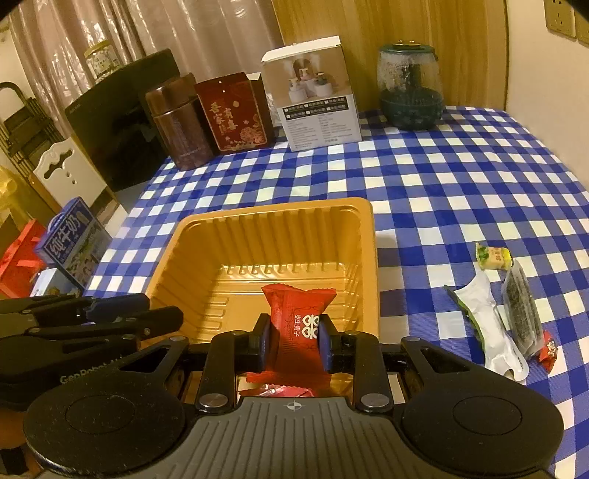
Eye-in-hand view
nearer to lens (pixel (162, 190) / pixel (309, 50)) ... Pixel (309, 50)
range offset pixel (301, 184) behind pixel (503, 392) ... 36 centimeters
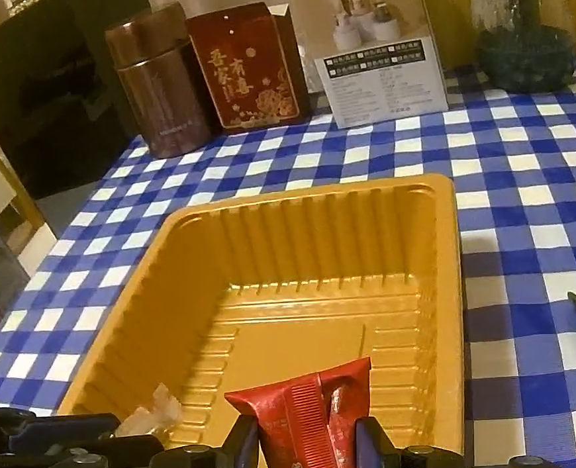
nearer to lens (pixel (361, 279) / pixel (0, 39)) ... Pixel (361, 279)
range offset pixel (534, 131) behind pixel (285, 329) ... 12 centimeters
